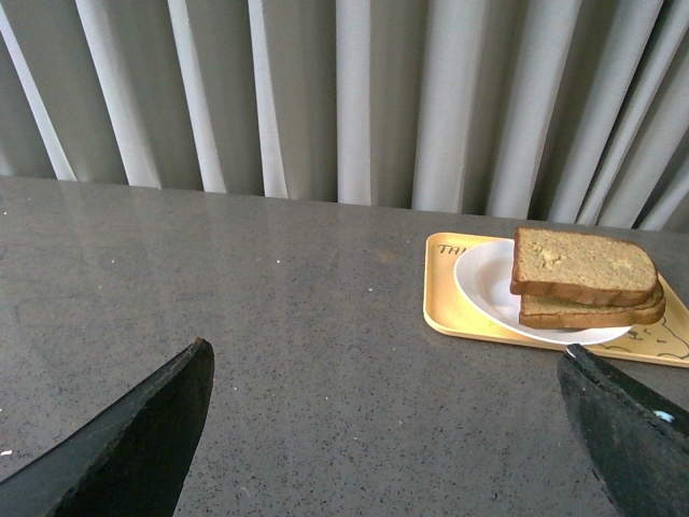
Operator: Work out how far the plate at <483, 287> is from the camera's viewpoint. Use a full sentence.
Robot: Measured from the camera, the plate at <483, 287> is 20.4 inches away.
Operator: Depth estimate for the point at <66, 369>, please. Use a full sentence.
Robot: The depth at the point at <66, 369> is 16.4 inches.
Operator: Depth reading at the point at <655, 485>? Use a full sentence.
Robot: The estimated depth of the point at <655, 485> from the camera is 2.9 inches.
Operator: farther from camera: the point at <360, 222> than the point at <73, 376>?
Robot: yes
Operator: Of the point at <256, 372> and the point at <609, 432>, which sits deeper in the scene? Use a full sentence.
Robot: Of the point at <256, 372> and the point at <609, 432>, the one with the larger depth is the point at <256, 372>.
Operator: What depth would a depth sensor at the camera report for the point at <192, 329>? Use a full sentence.
Robot: The range from the camera to the point at <192, 329> is 18.5 inches.
Operator: Find the real distance, not the image one, between the plate at <483, 287> and the point at <192, 329>. Use a full sentence.
Robot: The distance from the plate at <483, 287> to the point at <192, 329> is 13.4 inches.
Operator: How much distance lies between the point at <609, 432> and the point at <66, 369>, point to point? Reply in plain English.
Robot: Straight-line distance, the point at <609, 432> to the point at <66, 369>: 18.5 inches.
